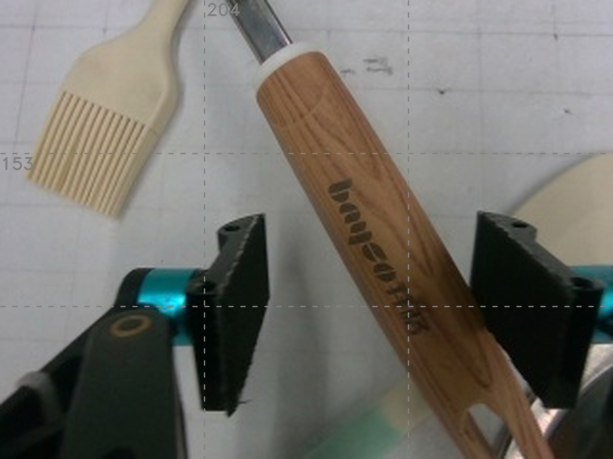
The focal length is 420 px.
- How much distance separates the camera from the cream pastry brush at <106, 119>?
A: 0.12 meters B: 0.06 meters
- A
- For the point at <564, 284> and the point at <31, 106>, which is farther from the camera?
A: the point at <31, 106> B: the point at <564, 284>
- A
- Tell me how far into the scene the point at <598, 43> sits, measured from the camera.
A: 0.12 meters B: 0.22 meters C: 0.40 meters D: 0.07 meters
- A
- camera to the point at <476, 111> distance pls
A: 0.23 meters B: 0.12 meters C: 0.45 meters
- B
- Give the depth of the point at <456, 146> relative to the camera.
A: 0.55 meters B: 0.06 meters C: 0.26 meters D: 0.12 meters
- D
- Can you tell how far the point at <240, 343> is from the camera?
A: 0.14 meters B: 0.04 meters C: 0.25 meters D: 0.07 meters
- D
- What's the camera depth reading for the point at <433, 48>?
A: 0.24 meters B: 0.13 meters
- B
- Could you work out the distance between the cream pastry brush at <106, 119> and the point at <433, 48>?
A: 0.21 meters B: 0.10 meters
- B
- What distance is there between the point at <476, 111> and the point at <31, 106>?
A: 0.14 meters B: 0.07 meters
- A
